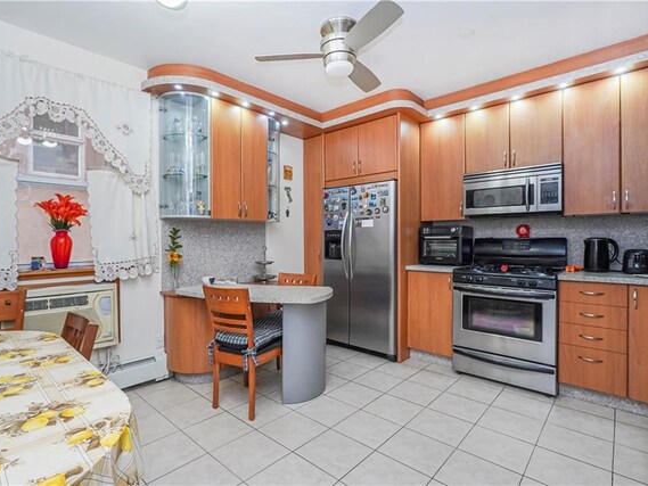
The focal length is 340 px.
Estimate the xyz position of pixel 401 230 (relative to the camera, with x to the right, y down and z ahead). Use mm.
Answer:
(791, -130, 3517)

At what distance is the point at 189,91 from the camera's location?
2919 mm

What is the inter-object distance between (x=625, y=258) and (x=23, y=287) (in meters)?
4.53

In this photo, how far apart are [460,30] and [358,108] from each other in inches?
54.0

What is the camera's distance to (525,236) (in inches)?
135

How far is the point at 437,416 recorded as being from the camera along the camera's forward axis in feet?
8.11

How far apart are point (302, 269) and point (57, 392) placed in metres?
3.39

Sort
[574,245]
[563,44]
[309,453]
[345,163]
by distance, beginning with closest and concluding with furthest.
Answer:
[309,453] < [563,44] < [574,245] < [345,163]

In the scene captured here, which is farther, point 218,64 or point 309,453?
point 218,64

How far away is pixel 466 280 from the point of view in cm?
320

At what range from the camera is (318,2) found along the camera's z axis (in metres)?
2.07

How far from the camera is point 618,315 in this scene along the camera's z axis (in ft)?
8.42

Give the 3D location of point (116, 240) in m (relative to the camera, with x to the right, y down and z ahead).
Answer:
(-1.67, -0.02, 2.66)

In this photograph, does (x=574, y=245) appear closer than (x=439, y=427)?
No

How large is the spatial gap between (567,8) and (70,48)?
348cm

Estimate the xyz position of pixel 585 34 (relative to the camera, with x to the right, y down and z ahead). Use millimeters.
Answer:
(1876, -1498, 2508)

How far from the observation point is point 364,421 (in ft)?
7.77

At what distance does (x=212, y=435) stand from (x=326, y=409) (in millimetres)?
824

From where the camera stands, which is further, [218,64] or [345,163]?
[345,163]

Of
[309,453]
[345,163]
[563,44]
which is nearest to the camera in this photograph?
[309,453]

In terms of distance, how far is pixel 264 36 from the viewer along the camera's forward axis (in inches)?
95.8

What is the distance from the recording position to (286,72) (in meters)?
2.96

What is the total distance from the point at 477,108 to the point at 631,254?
1815mm
